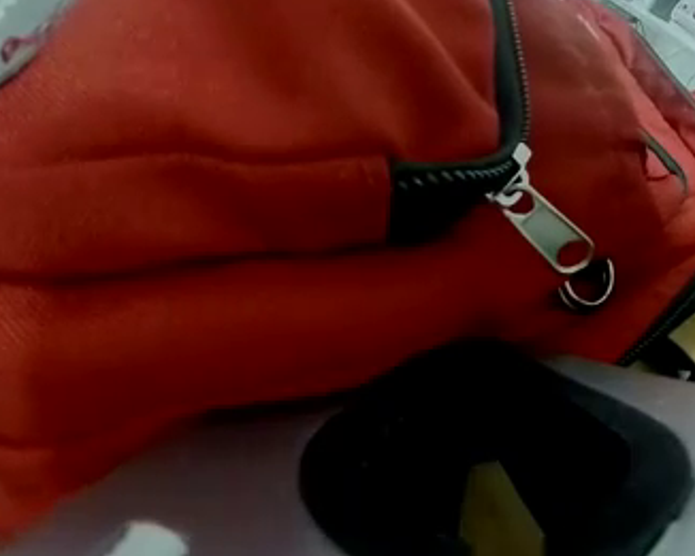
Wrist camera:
Prompt: the depth at the point at column 674, row 13?
Options: 0.679 m | 1.268 m | 2.367 m | 0.364 m
Response: 0.364 m

Prompt: the depth at the point at column 670, row 128?
Options: 0.038 m | 0.162 m | 0.333 m | 0.078 m
Response: 0.162 m

Prompt: the depth at the point at column 608, row 407?
Options: 0.015 m | 0.028 m | 0.054 m
Response: 0.054 m

Prompt: the depth at the point at column 587, row 405?
Options: 0.106 m | 0.058 m
Response: 0.058 m

Prompt: the depth at the point at column 617, row 1?
Options: 0.233 m | 0.443 m | 0.123 m | 0.065 m
Response: 0.443 m

Prompt: the depth at the point at column 685, row 37?
Options: 0.621 m | 0.341 m | 1.133 m | 0.187 m
Response: 0.341 m

Prompt: From where this photo was taken, how far away is the point at column 293, row 135?
Options: 0.106 m | 0.175 m | 0.289 m | 0.065 m
Response: 0.065 m

